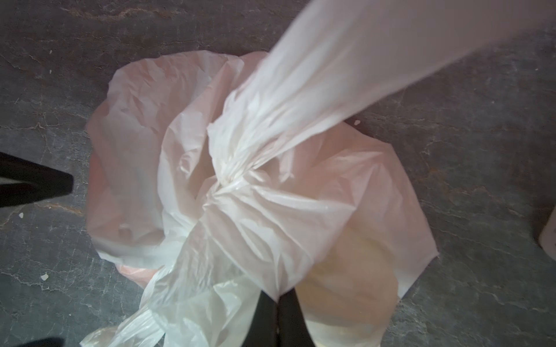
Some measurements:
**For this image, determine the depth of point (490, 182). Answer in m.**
0.208 meters

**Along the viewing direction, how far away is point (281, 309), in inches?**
2.7 inches

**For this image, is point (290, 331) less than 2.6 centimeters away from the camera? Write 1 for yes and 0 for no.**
0

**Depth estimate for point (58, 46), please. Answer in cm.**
28.2 centimeters

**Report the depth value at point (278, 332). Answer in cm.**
6.5 centimeters

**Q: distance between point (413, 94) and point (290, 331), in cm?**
26.7 centimeters

